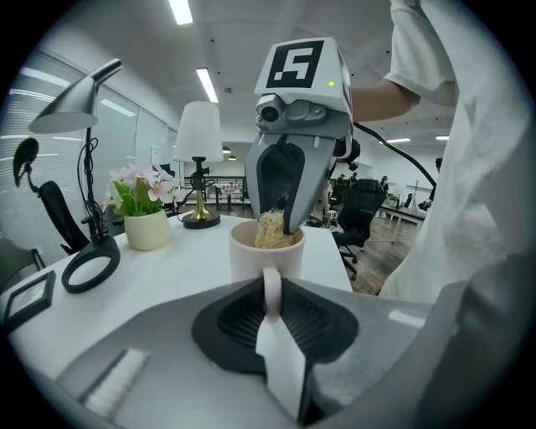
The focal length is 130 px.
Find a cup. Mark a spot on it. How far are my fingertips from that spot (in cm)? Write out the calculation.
Where the fingertips would meet: at (278, 273), depth ≈ 11.0 cm
Cup: at (265, 255), depth ≈ 11.1 cm
Ahead = object depth - fingertip depth = 11.1 - 11.0 = 0.1 cm
Right of the fingertips ≈ -1.2 cm
Down from the fingertips ≈ -1.7 cm
Total distance = √(ahead² + right² + down²) = √(0.1² + (-1.2)² + (-1.7)²) = 2.1 cm
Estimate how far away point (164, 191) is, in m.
0.23
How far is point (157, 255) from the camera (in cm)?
20.4
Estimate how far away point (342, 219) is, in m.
1.46
